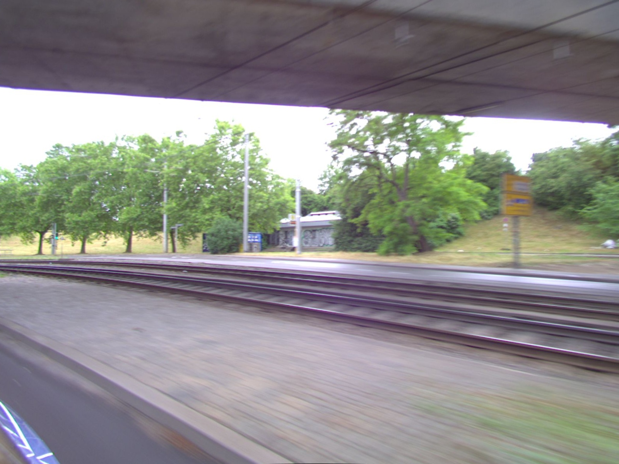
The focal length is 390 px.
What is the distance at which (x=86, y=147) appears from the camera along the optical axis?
57.2m

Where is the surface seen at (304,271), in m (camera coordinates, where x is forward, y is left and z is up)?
(17.98, 0.22, -1.78)

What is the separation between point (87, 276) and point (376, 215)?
2039cm

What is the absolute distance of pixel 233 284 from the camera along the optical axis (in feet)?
42.5

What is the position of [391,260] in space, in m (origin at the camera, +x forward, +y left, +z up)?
(25.17, -5.40, -1.82)

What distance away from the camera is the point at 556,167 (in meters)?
41.8

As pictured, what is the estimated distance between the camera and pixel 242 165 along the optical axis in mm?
40077

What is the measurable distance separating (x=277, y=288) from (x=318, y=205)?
4990 cm

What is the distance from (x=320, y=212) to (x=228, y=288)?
4913cm

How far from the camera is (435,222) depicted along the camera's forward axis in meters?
42.3

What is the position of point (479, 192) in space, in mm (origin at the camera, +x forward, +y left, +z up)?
(30849, -13767, 3102)

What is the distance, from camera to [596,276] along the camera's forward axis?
1523cm

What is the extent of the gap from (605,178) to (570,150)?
172 inches

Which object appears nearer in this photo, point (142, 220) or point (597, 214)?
point (597, 214)

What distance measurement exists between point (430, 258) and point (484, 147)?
25829 mm

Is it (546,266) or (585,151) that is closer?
(546,266)

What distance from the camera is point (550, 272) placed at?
17.1 m

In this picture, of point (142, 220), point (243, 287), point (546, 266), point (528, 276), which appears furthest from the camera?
point (142, 220)

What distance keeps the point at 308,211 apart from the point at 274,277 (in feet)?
152

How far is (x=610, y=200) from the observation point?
34.3 m

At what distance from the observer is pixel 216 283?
13.4 meters

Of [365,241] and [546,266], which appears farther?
[365,241]

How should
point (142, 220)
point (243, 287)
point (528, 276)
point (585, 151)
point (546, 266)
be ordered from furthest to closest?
point (142, 220), point (585, 151), point (546, 266), point (528, 276), point (243, 287)
